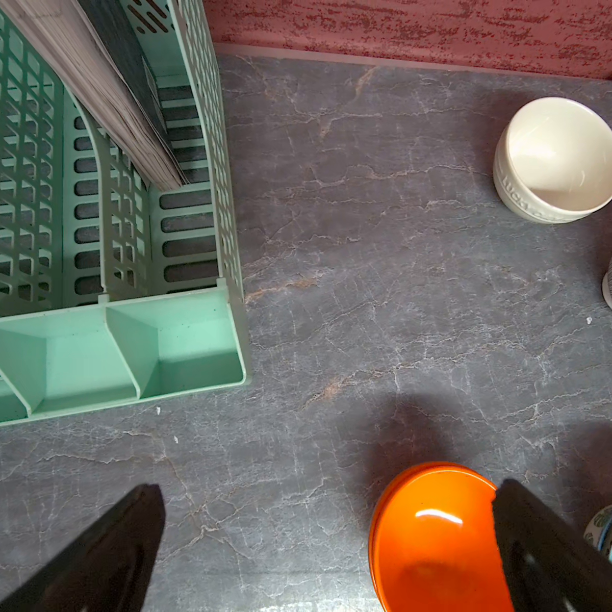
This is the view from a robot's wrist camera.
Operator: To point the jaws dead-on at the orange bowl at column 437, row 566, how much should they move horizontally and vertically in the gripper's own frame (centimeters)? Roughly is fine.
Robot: 9 cm right and 21 cm down
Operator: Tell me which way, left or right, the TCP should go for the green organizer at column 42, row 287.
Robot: left
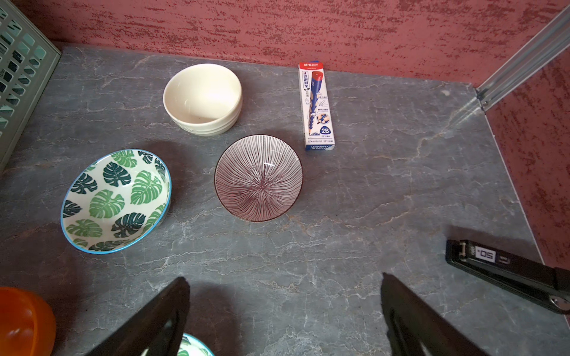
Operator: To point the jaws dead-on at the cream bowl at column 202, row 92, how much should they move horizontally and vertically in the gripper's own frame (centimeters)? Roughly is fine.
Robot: 14 cm left and 5 cm up
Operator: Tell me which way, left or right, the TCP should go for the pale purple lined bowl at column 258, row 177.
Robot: left
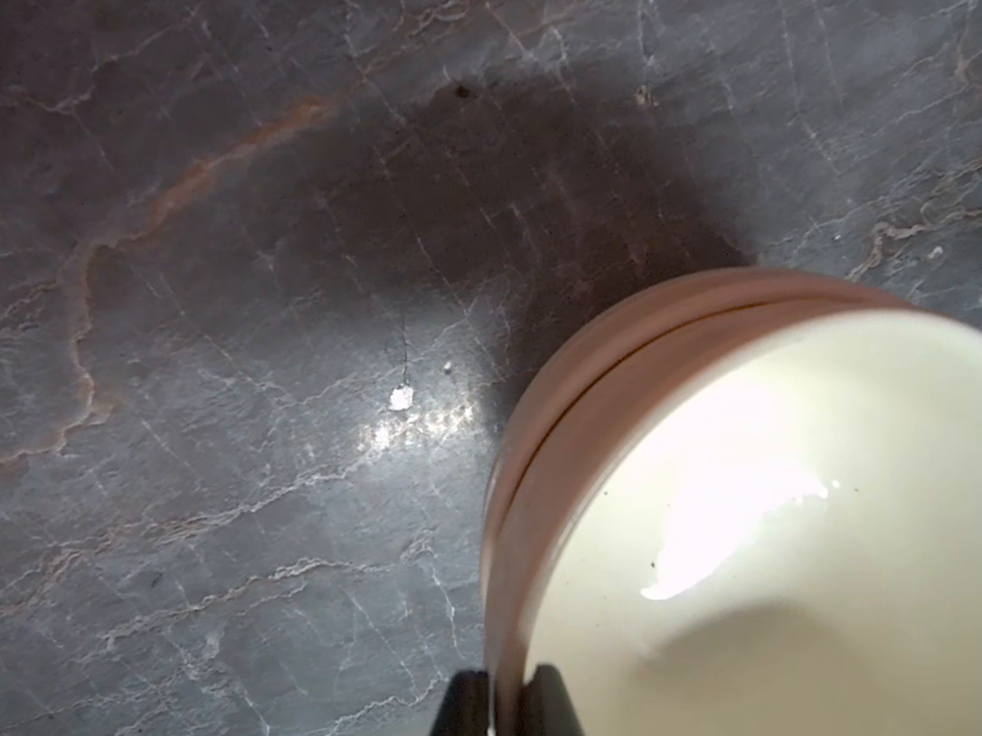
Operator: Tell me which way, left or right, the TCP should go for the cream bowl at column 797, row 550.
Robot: right
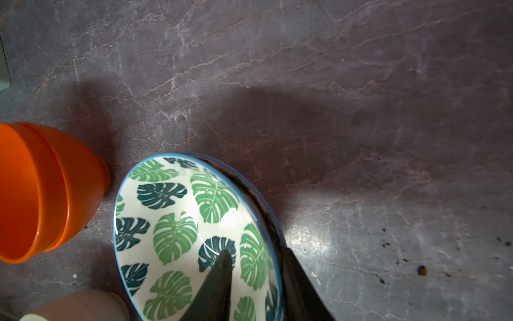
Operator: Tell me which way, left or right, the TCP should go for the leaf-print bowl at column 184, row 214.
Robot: left
